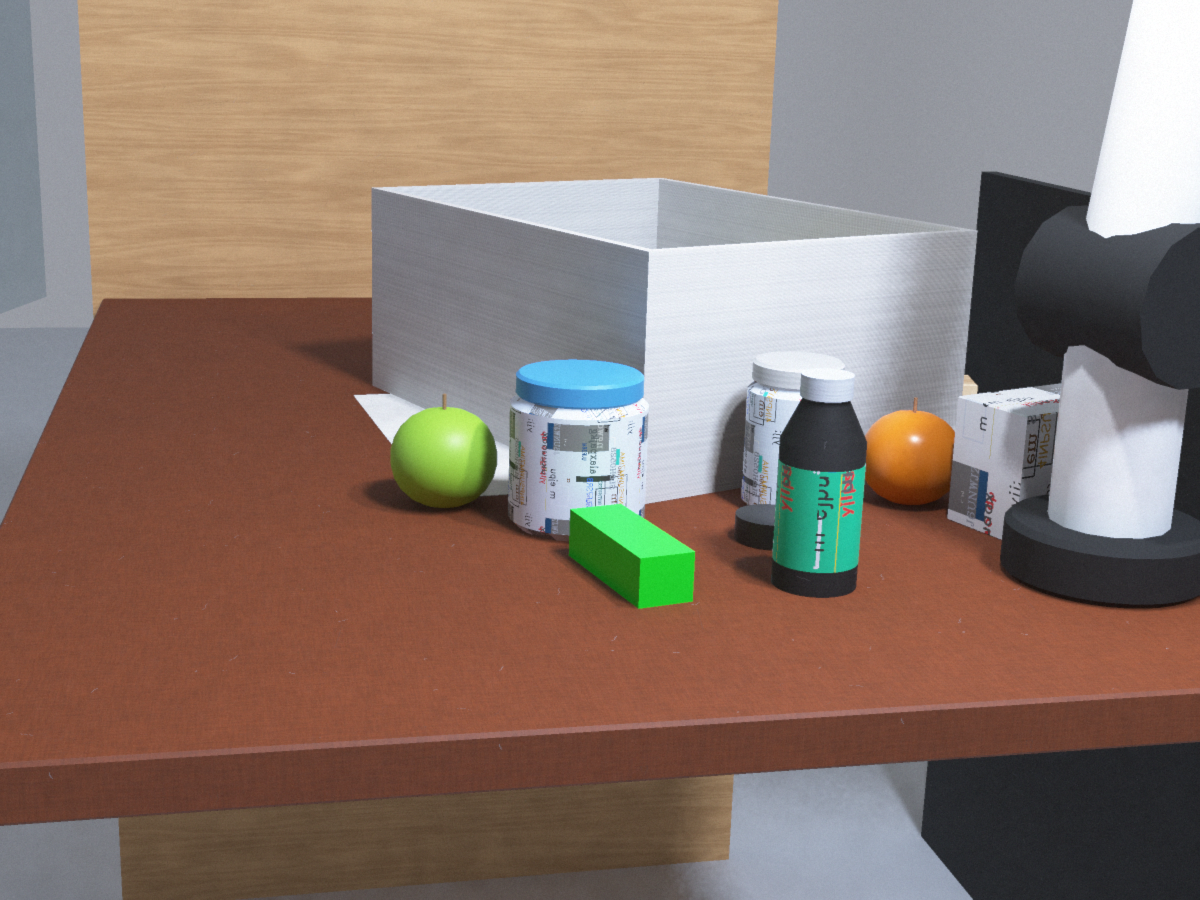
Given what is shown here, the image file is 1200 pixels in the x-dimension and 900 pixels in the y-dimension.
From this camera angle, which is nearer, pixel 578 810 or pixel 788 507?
pixel 788 507

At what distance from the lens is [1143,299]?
86.8 centimetres

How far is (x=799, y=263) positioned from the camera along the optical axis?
1.116 m

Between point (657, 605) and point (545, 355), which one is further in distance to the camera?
point (545, 355)

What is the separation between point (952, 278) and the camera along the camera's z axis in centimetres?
120.3

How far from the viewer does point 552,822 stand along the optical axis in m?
2.056

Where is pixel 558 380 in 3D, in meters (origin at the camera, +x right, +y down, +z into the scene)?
(-0.025, -0.043, 0.993)

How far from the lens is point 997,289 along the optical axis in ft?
6.356

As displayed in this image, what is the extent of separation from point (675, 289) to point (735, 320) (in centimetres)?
5.7

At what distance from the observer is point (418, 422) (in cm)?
104.3

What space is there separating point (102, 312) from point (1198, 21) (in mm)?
1180

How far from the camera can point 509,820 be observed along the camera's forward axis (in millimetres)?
2042

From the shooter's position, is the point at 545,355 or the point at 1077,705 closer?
the point at 1077,705

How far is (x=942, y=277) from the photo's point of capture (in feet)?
3.927

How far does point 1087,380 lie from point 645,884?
1.296 meters

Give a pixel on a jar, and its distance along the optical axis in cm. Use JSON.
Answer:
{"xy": [575, 442], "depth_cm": 98.4}

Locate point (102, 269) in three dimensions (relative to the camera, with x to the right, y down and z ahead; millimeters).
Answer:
(-541, -196, 1764)

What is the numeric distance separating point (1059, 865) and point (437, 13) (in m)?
1.171
